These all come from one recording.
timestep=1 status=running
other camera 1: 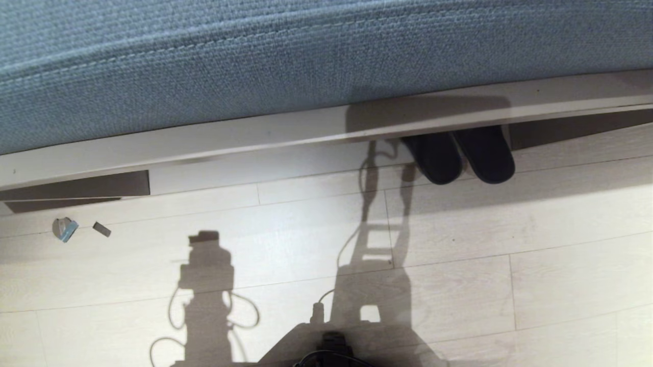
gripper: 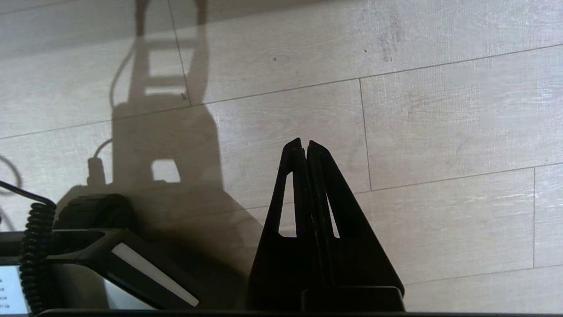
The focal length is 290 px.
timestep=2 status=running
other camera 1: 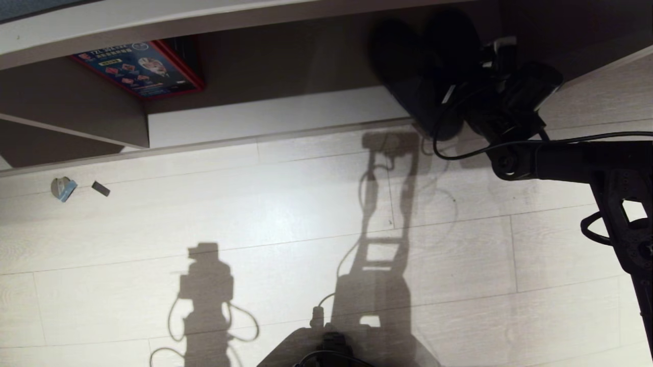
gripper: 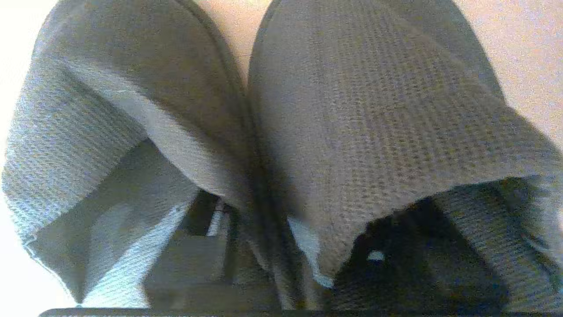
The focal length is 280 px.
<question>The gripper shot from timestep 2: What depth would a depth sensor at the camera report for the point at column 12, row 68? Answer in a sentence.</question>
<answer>It's about 15.5 centimetres away.</answer>
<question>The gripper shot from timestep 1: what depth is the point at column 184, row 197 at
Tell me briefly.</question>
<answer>About 53.0 centimetres.</answer>
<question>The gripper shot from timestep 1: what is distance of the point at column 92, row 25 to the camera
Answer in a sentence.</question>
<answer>It's 47.5 centimetres away.</answer>
